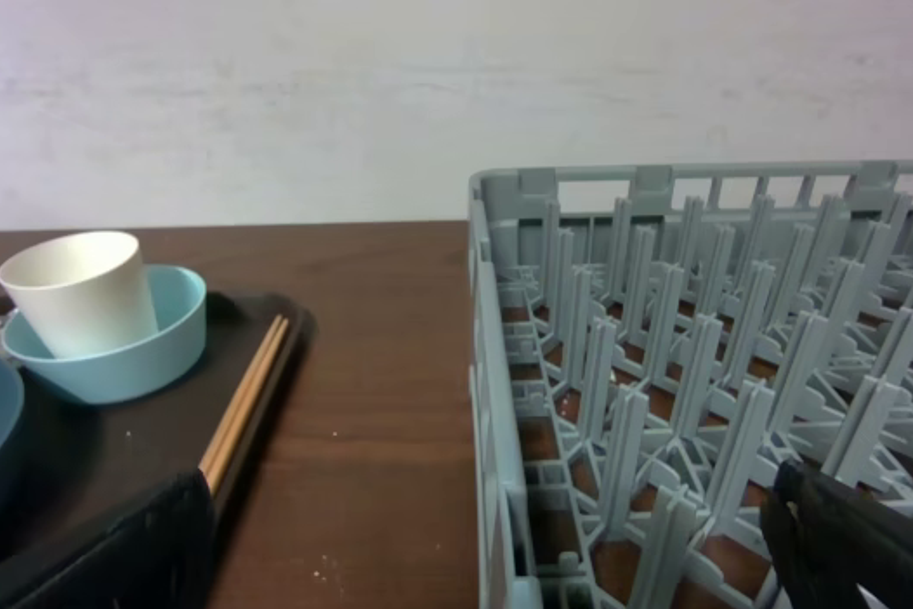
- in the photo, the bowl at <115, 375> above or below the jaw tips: above
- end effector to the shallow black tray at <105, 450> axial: 18.8 cm
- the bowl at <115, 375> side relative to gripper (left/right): left
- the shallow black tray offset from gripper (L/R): left by 21.9 cm
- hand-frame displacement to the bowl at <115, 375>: left by 22.5 cm / down by 10.8 cm / forward by 22.3 cm
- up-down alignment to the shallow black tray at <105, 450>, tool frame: down by 13.8 cm
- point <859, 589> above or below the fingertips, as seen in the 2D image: below
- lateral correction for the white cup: left
